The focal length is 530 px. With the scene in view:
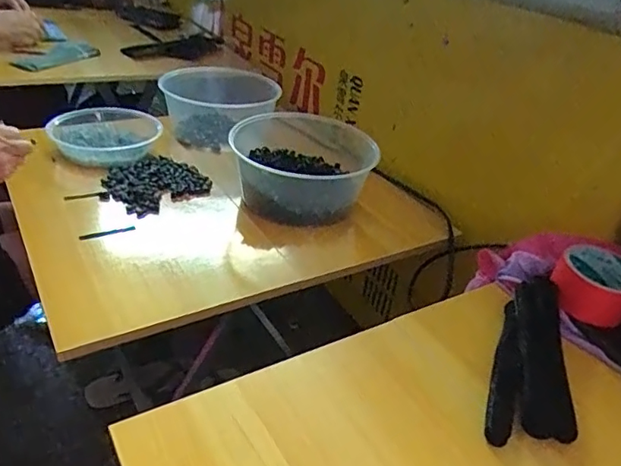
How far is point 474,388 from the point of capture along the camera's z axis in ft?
1.603

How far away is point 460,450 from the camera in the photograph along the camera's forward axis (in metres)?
0.437

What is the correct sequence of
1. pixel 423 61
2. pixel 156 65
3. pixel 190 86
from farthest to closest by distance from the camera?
pixel 156 65, pixel 190 86, pixel 423 61

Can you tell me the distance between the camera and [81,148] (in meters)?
0.885

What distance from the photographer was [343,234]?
82.2 cm

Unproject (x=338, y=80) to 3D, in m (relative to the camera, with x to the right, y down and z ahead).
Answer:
(0.060, -0.321, 1.111)

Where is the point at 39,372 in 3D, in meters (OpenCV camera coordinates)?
(-0.616, 0.316, 1.194)

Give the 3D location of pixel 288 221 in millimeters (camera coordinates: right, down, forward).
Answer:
(-34, -18, 803)

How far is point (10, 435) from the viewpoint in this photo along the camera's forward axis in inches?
40.61

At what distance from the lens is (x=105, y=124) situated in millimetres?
1048

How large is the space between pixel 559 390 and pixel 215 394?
31.7 cm

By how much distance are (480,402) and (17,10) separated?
1395 millimetres

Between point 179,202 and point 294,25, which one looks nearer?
point 179,202

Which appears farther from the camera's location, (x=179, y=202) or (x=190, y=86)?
(x=190, y=86)

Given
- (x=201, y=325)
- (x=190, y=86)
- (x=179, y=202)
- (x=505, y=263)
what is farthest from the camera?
(x=201, y=325)

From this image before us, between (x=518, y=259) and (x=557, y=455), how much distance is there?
0.915 feet

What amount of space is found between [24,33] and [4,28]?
6.2 cm

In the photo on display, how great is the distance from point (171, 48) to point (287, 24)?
36.9 cm

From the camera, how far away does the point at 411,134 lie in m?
1.062

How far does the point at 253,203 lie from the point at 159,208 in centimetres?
15.0

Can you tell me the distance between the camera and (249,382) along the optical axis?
1.562 feet

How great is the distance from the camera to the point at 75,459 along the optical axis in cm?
101.3
